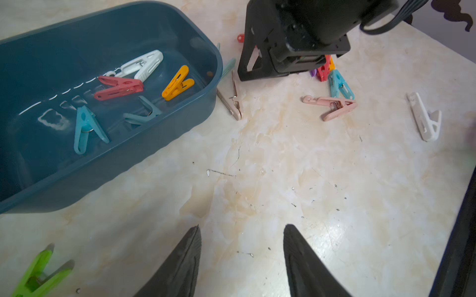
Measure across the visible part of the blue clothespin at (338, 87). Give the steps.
Physical size ~ 2.9 cm
Opposite edges: (331, 92), (346, 83)
Size in pixels = sqrt((346 - 331)**2 + (92 - 83)**2) = 17 px
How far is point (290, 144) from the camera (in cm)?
22.1
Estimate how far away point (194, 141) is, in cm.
20.9
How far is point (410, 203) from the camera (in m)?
0.205
